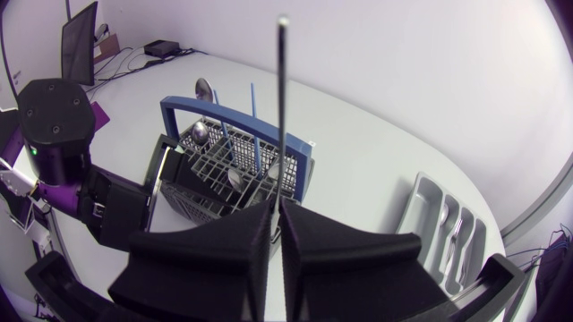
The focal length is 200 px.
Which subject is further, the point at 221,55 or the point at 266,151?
the point at 221,55

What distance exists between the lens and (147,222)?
14.3 centimetres

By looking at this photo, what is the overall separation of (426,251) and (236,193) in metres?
0.361

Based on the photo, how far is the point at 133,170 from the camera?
394mm

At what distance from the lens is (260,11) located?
2.024ft

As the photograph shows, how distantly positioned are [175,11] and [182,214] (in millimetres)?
1056

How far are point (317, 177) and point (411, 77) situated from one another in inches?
16.90

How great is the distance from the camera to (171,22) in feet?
2.854

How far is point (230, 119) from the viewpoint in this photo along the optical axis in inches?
8.03

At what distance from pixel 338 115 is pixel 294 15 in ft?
1.220

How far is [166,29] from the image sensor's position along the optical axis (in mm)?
920

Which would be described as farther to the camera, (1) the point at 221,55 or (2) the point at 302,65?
(1) the point at 221,55

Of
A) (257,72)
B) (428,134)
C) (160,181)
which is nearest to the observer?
(160,181)

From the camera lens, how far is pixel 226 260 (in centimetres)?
3.8

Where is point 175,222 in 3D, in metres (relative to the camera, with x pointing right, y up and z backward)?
(-0.193, -0.134, -0.329)

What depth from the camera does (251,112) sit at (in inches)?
22.55

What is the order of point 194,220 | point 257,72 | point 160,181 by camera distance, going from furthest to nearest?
1. point 257,72
2. point 194,220
3. point 160,181

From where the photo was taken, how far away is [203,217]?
0.265m

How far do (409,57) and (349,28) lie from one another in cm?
20.2

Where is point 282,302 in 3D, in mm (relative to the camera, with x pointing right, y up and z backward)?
(7, -238, -254)

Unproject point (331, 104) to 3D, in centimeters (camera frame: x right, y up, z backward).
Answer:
(17.5, 15.4, -64.2)

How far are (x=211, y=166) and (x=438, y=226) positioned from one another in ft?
1.440

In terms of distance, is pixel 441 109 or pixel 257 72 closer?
pixel 441 109
